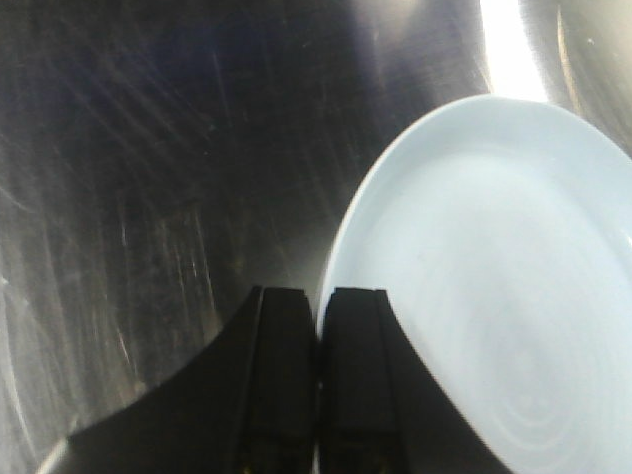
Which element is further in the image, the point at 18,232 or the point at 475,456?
the point at 18,232

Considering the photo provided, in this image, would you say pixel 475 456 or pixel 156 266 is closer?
pixel 475 456

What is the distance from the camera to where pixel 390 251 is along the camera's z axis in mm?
161

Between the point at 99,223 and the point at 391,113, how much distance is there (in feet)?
0.44

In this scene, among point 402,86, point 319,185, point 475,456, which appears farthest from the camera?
point 402,86

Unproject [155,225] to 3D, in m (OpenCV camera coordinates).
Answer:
(-0.060, -0.004, 0.183)

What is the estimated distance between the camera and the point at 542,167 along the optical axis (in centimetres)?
18.8

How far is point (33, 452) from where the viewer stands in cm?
15.2

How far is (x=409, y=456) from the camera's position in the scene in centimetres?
6.5

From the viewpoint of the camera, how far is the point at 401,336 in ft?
0.31

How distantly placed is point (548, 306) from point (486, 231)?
0.03m

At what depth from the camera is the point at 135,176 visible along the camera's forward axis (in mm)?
188

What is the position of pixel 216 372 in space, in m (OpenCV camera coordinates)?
(-0.016, 0.021, 0.079)

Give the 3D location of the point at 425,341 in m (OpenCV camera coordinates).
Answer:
(0.034, 0.033, 0.160)

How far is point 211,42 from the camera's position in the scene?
0.22 m

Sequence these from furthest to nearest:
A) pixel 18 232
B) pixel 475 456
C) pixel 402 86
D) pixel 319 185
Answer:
pixel 402 86
pixel 319 185
pixel 18 232
pixel 475 456

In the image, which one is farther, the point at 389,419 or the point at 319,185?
the point at 319,185

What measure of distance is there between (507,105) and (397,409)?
0.420 feet

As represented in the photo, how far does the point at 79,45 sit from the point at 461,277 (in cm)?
17.6

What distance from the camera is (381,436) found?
0.07 meters

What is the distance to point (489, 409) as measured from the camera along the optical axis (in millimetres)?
162

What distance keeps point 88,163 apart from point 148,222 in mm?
33

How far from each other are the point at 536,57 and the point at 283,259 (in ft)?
0.59
